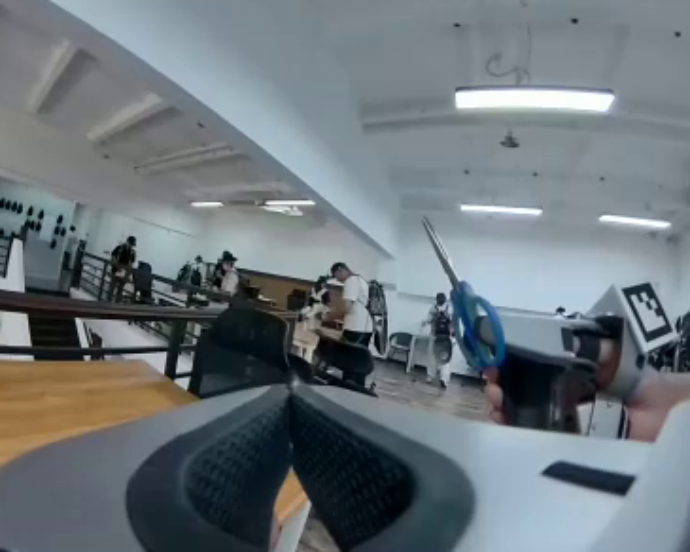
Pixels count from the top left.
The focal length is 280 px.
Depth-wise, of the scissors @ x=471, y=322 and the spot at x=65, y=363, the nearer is the scissors @ x=471, y=322.
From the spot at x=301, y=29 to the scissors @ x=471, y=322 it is 2.85 m.
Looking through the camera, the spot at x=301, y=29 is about 1.98 m away.
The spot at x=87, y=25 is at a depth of 0.61 m.
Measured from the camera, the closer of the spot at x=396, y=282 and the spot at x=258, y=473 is the spot at x=258, y=473.
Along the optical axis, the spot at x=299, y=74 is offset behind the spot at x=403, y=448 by 2.04 m.
